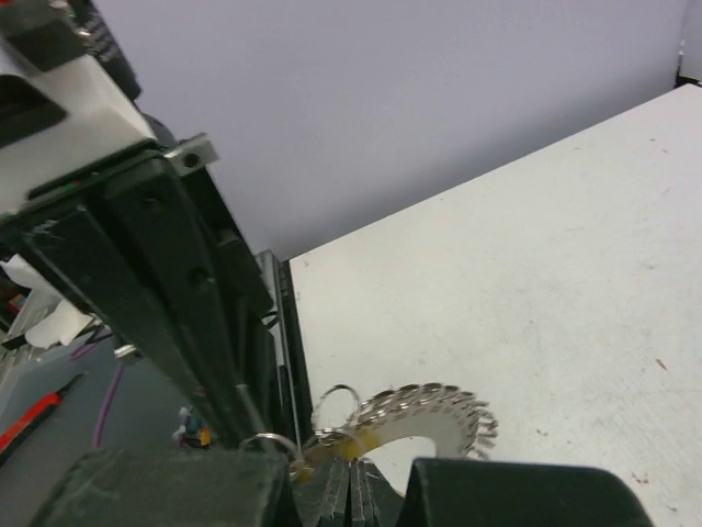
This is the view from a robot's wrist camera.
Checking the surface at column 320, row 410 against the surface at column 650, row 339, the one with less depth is the surface at column 650, row 339.
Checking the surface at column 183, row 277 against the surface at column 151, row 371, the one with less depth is the surface at column 183, row 277.
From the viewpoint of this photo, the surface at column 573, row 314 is 460 mm away.
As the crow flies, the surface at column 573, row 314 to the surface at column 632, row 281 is 75 mm.
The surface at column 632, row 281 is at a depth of 462 mm.
